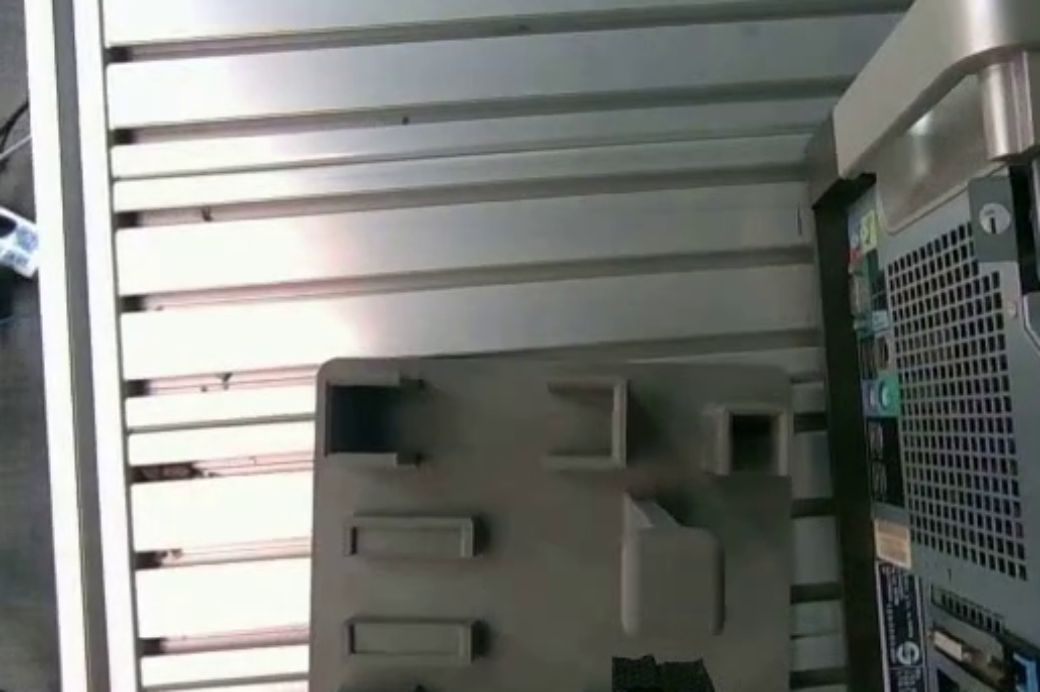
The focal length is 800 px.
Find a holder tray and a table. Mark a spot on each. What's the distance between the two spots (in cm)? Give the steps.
Holder tray: at (550, 561), depth ≈ 36.1 cm
Table: at (471, 118), depth ≈ 37.7 cm
Offset across the image ≈ 21.0 cm
Depth offset = 37.7 − 36.1 = 1.6 cm
Total distance = √(offset across the image² + depth offset²) = √(21.0² + 1.6²) = 21.1 cm
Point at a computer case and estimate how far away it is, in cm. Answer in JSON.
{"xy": [976, 402], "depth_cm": 25.4}
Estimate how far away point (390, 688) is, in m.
0.354
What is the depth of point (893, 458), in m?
0.328
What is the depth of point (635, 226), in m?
0.375
